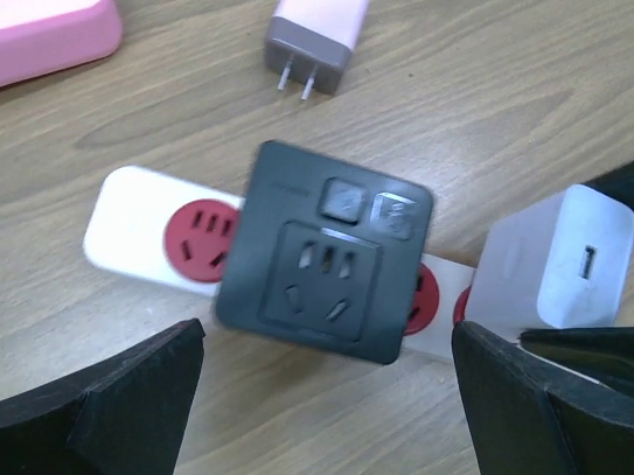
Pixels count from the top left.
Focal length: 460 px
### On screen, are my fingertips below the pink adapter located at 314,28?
Yes.

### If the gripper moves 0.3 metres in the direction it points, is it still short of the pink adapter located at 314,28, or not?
no

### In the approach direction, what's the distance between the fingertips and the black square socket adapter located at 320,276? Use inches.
0.4 inches ahead.

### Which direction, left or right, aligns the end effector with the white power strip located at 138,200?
Left, judging by the image.

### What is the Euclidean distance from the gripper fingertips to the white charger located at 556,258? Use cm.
Close to 8.5 centimetres.

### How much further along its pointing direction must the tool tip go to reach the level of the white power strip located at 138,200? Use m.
Looks like 0.070 metres.

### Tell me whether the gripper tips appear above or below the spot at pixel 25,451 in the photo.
The gripper tips appear above the spot at pixel 25,451 in the photo.

